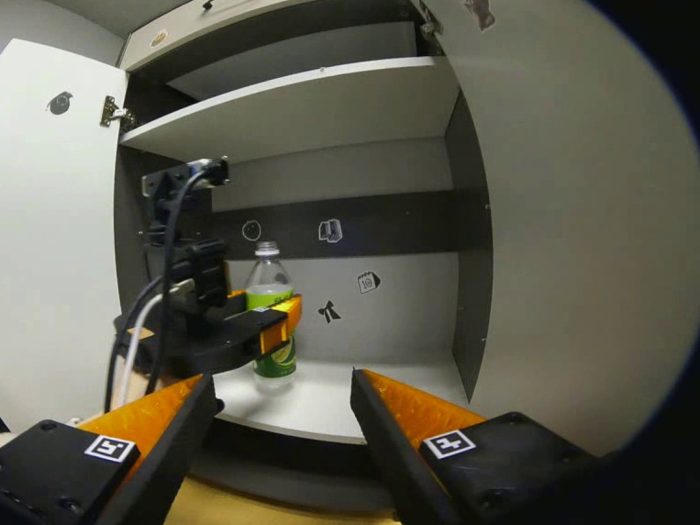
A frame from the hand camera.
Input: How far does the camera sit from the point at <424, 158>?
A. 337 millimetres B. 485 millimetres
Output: B
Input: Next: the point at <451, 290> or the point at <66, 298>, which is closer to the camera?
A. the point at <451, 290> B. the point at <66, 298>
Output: B
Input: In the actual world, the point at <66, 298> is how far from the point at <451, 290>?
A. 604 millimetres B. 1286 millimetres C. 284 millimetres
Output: A
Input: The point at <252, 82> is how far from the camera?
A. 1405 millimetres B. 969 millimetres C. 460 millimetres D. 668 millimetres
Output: C
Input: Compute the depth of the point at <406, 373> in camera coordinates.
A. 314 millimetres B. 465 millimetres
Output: B
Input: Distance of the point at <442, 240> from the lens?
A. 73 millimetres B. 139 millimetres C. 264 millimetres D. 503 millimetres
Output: D
